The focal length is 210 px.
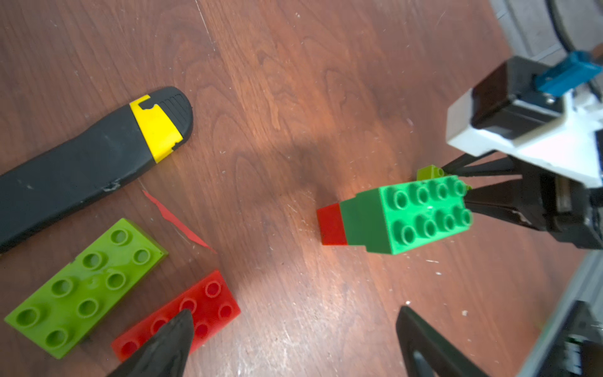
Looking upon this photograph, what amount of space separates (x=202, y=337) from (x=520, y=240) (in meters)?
0.430

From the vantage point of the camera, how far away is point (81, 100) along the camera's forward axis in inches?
5.71

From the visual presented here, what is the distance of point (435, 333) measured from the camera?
0.248 ft

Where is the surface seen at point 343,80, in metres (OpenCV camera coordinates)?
(0.052, -0.120, 0.239)

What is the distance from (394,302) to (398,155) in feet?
0.490

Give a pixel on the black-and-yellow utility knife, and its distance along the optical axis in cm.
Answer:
(82, 169), 12.6 cm

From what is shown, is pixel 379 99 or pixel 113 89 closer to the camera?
pixel 113 89

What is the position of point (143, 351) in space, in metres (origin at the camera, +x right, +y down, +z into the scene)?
(-0.051, 0.048, 0.069)

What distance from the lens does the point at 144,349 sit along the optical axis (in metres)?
0.070

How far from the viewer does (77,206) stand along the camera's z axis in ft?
0.410

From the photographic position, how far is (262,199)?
0.587ft

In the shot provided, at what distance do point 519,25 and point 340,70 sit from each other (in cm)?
50.8

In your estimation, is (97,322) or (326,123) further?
(326,123)

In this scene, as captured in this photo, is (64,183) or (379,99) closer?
(64,183)

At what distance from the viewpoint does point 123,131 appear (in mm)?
136

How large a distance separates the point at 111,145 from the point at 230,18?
15.4 cm

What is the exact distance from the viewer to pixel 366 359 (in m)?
0.189

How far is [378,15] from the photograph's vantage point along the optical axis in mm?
283
